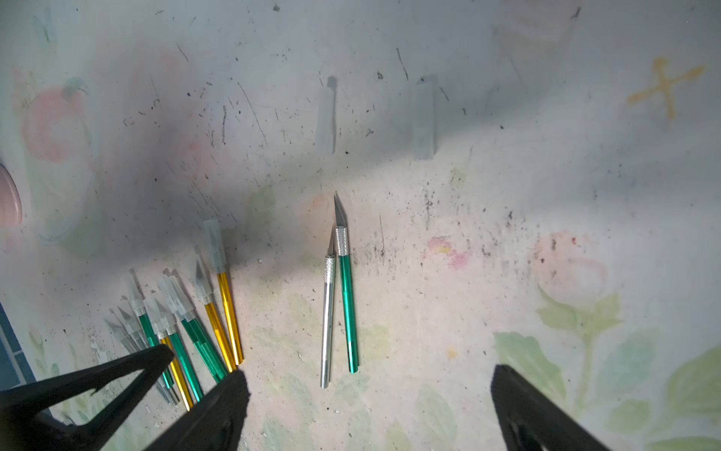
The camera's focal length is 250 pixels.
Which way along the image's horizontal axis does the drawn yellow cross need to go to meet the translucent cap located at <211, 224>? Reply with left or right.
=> left
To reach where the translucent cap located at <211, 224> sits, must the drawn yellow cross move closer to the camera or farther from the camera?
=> farther
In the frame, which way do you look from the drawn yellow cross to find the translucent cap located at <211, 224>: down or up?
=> down
